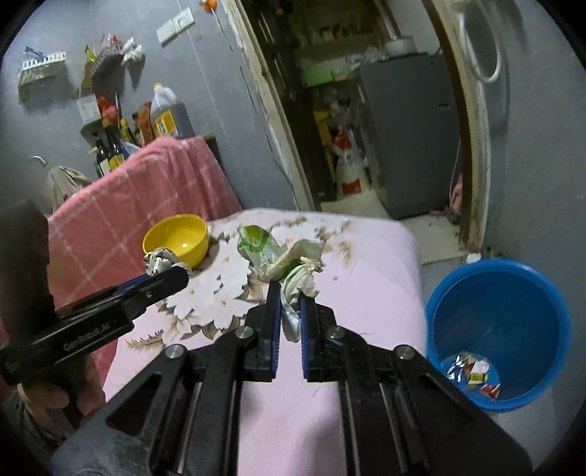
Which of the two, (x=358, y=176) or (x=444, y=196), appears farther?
(x=358, y=176)

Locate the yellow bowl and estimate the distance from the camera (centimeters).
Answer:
(178, 238), 45.9 centimeters

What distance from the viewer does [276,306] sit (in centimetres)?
10.0

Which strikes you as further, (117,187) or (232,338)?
(117,187)

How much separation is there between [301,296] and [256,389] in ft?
0.51

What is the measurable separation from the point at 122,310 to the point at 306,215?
1.230 ft

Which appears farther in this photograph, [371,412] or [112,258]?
[112,258]

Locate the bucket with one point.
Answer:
(502, 311)

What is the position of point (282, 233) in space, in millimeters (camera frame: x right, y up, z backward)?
(-11, -2, -392)

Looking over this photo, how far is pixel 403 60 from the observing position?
2.320 feet

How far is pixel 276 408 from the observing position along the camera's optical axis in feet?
0.54

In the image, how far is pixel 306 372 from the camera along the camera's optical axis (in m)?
0.07

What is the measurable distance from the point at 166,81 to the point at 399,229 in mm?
930

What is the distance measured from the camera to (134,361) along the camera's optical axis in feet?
0.77

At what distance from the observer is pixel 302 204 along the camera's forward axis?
2.723 feet

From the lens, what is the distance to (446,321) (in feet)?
1.07

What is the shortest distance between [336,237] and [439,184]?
3.293ft

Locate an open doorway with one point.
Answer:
[366,147]

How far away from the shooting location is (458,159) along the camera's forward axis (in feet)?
2.82

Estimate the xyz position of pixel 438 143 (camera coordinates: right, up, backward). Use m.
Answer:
(0.752, 0.448, -0.875)
